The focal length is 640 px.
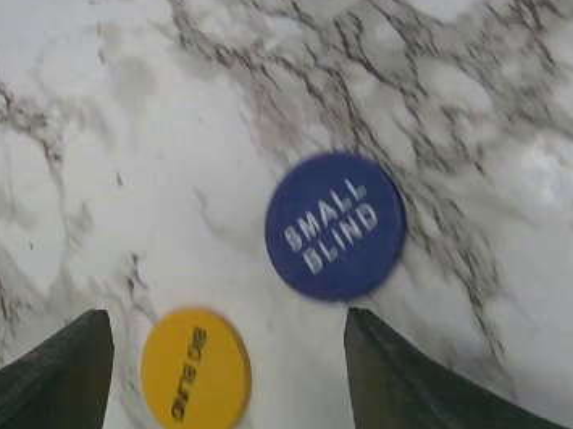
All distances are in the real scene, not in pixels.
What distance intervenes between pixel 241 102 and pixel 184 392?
10.5 cm

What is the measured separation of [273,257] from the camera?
20.9cm

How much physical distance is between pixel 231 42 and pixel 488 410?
175mm

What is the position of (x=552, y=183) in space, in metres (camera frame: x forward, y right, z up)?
(0.170, 0.070, 0.008)

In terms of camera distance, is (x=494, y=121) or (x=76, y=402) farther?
(x=494, y=121)

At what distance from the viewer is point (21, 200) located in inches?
11.15

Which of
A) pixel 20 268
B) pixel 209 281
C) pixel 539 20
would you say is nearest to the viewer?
pixel 539 20

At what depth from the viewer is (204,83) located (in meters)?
0.234

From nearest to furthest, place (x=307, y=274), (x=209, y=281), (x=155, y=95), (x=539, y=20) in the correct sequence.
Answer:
(x=539, y=20)
(x=307, y=274)
(x=209, y=281)
(x=155, y=95)

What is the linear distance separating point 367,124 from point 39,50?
0.169 metres

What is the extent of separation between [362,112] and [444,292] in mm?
61

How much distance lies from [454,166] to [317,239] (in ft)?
0.155

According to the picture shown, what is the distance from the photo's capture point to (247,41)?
22.6 cm

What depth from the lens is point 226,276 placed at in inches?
8.70

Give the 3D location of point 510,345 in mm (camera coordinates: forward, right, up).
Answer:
(172, 60, -35)

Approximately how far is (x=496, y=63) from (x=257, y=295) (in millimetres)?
103

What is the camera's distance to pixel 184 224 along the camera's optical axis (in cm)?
23.3

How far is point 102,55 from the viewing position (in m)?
0.264

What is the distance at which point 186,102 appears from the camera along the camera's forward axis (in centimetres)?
23.8

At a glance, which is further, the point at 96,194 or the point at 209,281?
the point at 96,194

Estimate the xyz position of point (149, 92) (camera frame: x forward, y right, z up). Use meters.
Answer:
(0.248, -0.054, 0.048)

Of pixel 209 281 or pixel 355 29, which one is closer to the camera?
pixel 355 29

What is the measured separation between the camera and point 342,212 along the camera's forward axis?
198 mm
